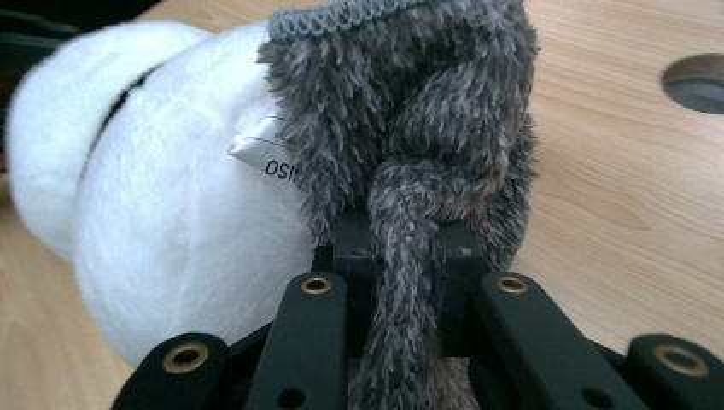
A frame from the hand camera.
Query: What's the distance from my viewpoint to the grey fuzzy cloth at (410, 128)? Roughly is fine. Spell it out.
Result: nine centimetres
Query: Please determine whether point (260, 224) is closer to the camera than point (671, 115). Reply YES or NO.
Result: YES
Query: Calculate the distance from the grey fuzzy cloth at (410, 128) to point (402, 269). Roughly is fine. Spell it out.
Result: three centimetres
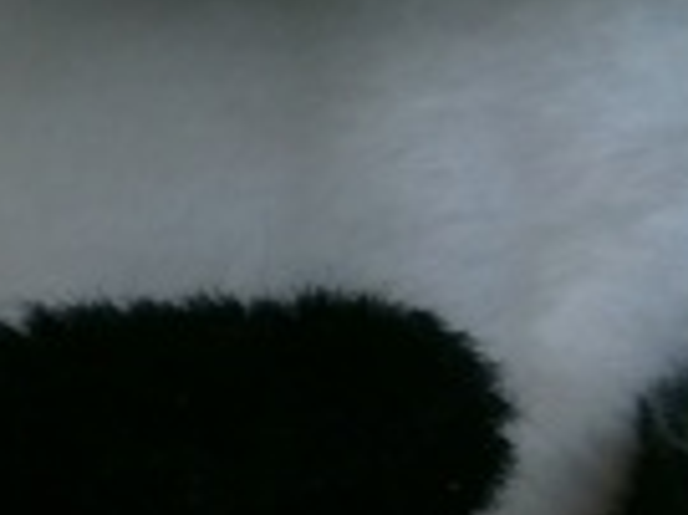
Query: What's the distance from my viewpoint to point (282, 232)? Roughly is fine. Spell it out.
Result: eight centimetres
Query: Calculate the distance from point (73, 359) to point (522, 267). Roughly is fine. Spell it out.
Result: three centimetres
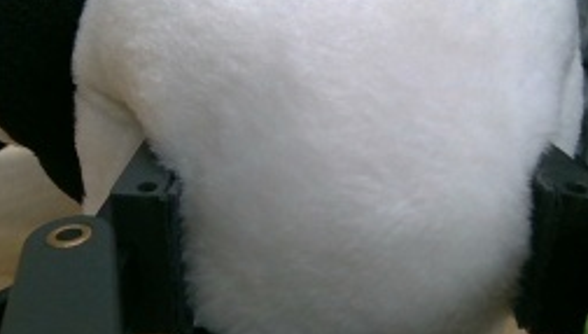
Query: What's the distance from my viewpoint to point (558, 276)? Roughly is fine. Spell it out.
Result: eight centimetres
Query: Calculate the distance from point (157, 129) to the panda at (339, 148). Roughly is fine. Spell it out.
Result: three centimetres
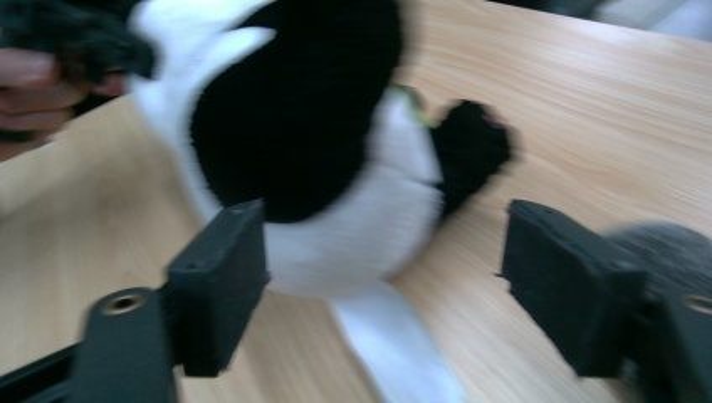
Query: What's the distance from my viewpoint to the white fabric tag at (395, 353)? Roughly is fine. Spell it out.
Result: eighteen centimetres
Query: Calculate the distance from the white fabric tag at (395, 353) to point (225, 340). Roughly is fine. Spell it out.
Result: thirteen centimetres
